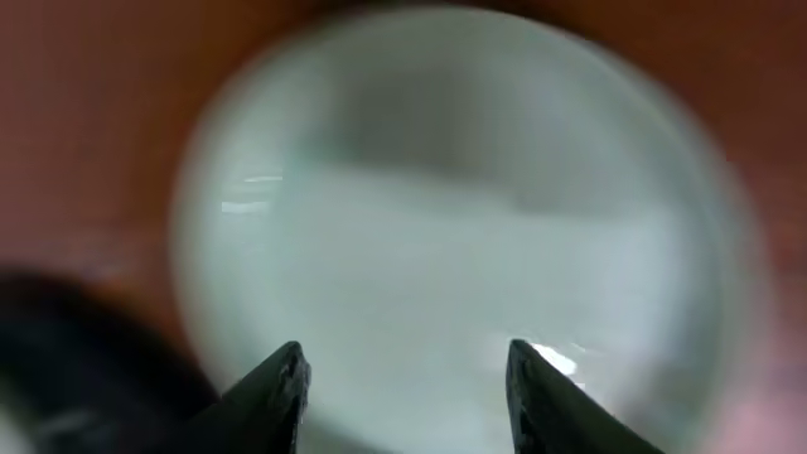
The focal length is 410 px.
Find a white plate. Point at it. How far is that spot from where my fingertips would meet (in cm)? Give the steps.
Where the fingertips would meet: pixel (398, 375), depth: about 9.5 cm
White plate: pixel (452, 196), depth: about 14.8 cm
Forward = object depth - fingertip depth = 14.8 - 9.5 = 5.3 cm
Right of the fingertips: about 1.9 cm
Down from the fingertips: about -4.5 cm
Total distance = sqrt(forward^2 + right^2 + down^2) = sqrt(5.3^2 + 1.9^2 + (-4.5)^2) = 7.2 cm
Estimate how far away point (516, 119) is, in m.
0.135
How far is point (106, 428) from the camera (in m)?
0.224
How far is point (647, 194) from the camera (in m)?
0.130
